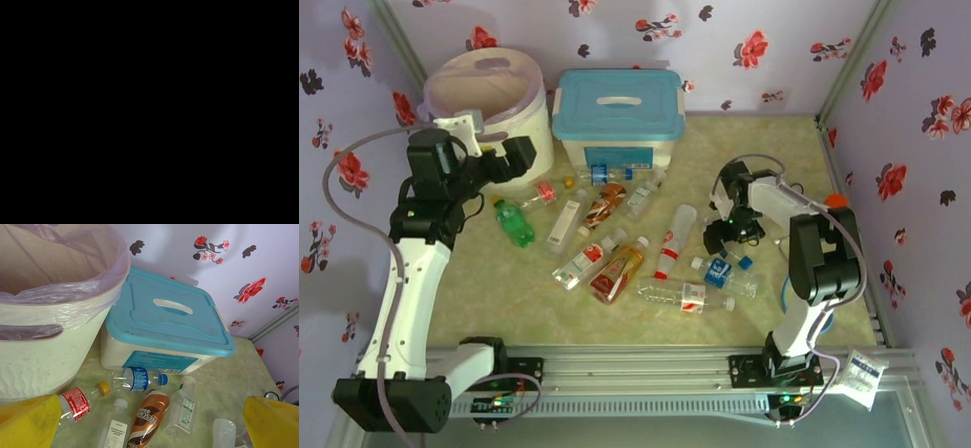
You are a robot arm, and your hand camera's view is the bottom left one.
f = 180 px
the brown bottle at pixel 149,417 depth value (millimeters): 387
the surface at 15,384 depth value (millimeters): 256
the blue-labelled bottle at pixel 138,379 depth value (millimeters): 432
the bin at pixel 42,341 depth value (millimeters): 186
